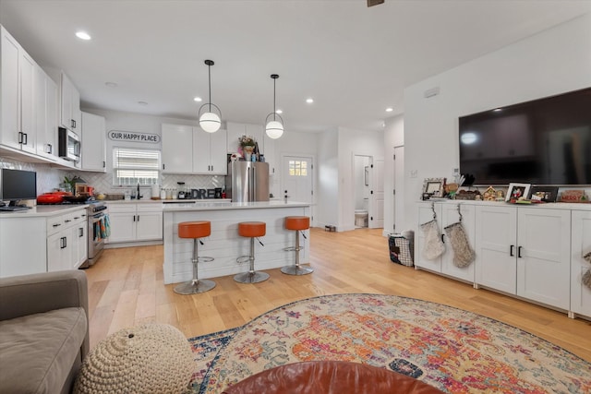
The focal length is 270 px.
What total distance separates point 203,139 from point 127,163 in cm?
166

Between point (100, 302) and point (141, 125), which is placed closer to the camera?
point (100, 302)

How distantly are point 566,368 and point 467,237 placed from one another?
1.63 m

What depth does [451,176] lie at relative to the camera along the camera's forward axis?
3.80m

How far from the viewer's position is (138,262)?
13.7 feet

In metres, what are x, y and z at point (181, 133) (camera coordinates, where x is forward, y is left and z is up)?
(5.91, 2.53, 1.42)

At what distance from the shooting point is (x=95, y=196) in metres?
5.21

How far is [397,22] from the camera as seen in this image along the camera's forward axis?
2.71 m

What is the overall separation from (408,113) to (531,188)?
210 centimetres

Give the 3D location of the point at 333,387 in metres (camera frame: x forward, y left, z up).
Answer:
(1.06, -0.15, -0.76)

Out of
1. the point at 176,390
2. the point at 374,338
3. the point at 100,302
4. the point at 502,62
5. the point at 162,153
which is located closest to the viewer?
the point at 176,390

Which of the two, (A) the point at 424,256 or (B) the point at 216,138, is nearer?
(A) the point at 424,256

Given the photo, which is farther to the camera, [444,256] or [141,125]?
[141,125]

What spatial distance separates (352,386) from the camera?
1.06 m

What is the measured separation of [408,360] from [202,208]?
259 centimetres

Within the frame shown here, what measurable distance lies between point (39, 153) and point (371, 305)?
4.10 meters

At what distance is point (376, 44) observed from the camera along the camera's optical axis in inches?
123

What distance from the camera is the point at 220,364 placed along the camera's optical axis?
1.73 meters

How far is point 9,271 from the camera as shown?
2355mm

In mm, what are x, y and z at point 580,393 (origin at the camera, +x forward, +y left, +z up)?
(1491, -1598, -1103)

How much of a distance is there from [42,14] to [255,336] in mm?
3591

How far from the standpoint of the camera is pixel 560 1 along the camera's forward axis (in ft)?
7.88

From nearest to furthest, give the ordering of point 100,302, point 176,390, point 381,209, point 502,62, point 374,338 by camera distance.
point 176,390, point 374,338, point 100,302, point 502,62, point 381,209
